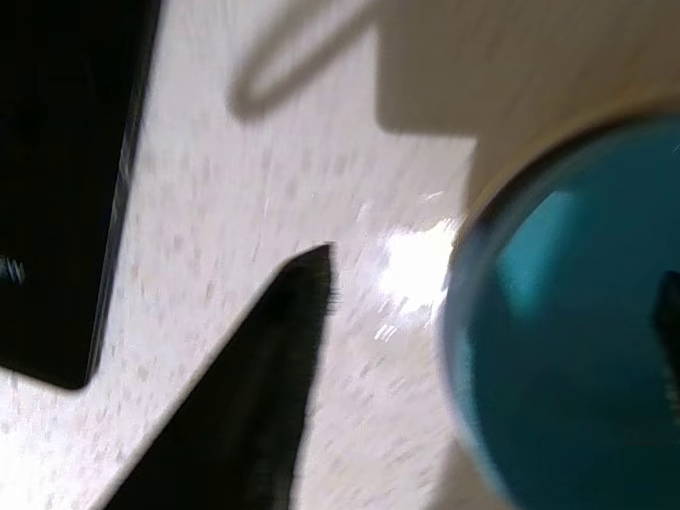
Point <429, 142> sits 208 millimetres from the camera.
From the lens, point <371, 50> is about 203 millimetres away.
The camera sees point <46, 43> at a depth of 218 millimetres.
The camera sees point <16, 208> at a depth of 239 millimetres.
The estimated depth of point <393, 85> from the camera is 205 millimetres.
